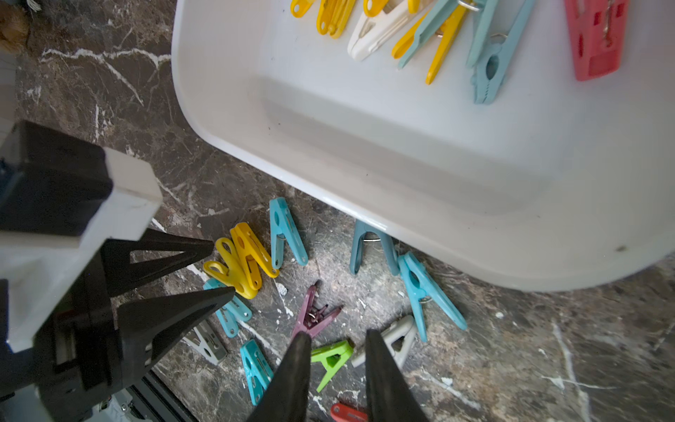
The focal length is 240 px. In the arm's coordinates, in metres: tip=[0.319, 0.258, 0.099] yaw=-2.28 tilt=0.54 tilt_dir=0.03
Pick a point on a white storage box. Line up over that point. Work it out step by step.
White storage box: at (384, 153)
Where the gripper would land: (381, 273)
Gap right in the image ~ 0.001 m
Gap up in the image ~ 0.081 m
Image right, in the arm's axes = (cos(yaw), sin(yaw)) = (cos(-2.28), sin(-2.28)) = (-0.651, -0.759)
Image up, in the arm's axes = (-sin(yaw), cos(yaw)) = (0.759, -0.651)
Move = gap right * image right + gap up * image up = 0.001 * (-0.651, -0.759) + 0.081 * (0.759, -0.651) = (0.061, -0.053) m
Target = tip + move = (0.319, 0.258) + (0.061, -0.053) = (0.380, 0.205) m
Length of the move = sqrt(0.061**2 + (-0.053)**2) = 0.081 m
Already lined up (within 0.02 m)? 0.081 >= 0.02, so no
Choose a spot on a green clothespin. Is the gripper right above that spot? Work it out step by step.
Green clothespin: at (334, 355)
Where the gripper would land: (381, 273)
Gap right in the image ~ -0.038 m
Gap up in the image ~ -0.071 m
Image right, in the arm's axes = (cos(yaw), sin(yaw)) = (cos(-2.28), sin(-2.28)) = (-0.651, -0.759)
Image up, in the arm's axes = (-sin(yaw), cos(yaw)) = (0.759, -0.651)
Move = gap right * image right + gap up * image up = -0.038 * (-0.651, -0.759) + (-0.071) * (0.759, -0.651) = (-0.029, 0.075) m
Target = tip + move = (0.319, 0.258) + (-0.029, 0.075) = (0.290, 0.333) m
Length of the move = sqrt((-0.029)**2 + 0.075**2) = 0.080 m
Lined up (within 0.02 m)? 0.080 >= 0.02, so no
